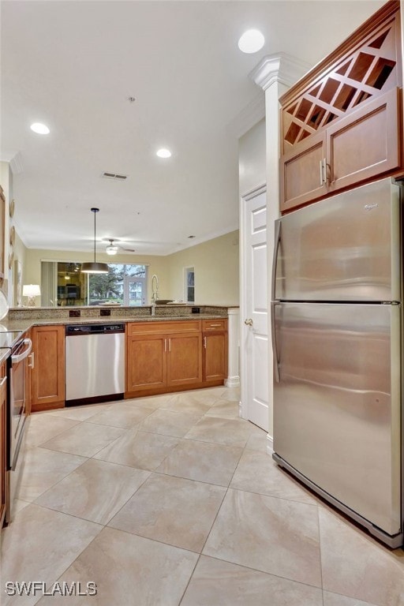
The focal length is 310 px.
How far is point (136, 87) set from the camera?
235cm

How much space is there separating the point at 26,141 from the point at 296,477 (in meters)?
3.79

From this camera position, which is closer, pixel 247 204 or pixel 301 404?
pixel 301 404

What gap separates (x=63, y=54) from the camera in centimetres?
204

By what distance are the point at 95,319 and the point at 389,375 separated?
10.3 feet

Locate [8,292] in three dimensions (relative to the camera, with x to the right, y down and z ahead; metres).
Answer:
(-2.27, -0.12, 3.62)

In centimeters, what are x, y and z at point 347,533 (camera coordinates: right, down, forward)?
(70, 111, 149)

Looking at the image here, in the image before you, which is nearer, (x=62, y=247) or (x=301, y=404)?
(x=301, y=404)

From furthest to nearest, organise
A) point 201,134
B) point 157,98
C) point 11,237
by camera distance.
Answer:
point 11,237, point 201,134, point 157,98

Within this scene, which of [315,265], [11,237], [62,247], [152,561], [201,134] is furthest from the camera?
[62,247]

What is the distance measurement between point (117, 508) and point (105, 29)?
2.76 meters

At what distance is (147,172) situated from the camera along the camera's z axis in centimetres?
395

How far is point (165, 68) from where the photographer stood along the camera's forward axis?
7.09ft

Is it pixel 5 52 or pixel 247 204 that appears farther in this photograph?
pixel 247 204

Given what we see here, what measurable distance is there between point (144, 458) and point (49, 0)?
2.83 m

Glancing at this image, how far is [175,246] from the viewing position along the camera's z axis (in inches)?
352

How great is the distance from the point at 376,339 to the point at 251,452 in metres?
1.35

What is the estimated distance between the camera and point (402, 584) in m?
1.22

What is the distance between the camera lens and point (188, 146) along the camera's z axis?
3.26 meters

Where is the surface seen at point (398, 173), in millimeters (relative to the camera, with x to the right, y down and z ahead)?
(890, -583, 1396)

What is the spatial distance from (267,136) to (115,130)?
1532 mm

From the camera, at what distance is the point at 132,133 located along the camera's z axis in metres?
3.00

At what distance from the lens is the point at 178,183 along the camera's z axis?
4.32 metres
